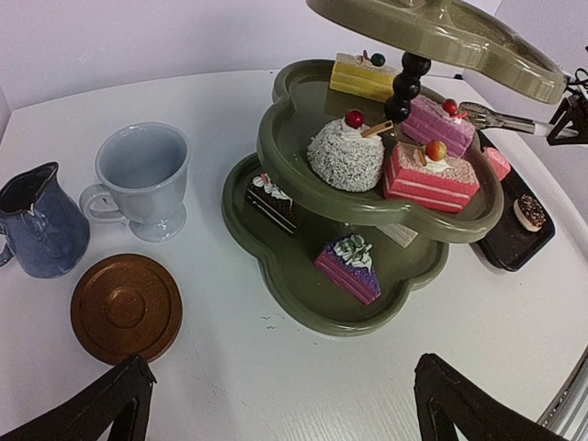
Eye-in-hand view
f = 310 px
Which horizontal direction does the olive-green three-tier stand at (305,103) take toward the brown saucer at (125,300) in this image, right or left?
Left
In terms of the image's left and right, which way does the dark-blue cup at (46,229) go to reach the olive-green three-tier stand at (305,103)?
Right
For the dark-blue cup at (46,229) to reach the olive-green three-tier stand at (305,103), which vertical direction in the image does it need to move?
Up
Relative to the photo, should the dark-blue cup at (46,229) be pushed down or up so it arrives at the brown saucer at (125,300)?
Down
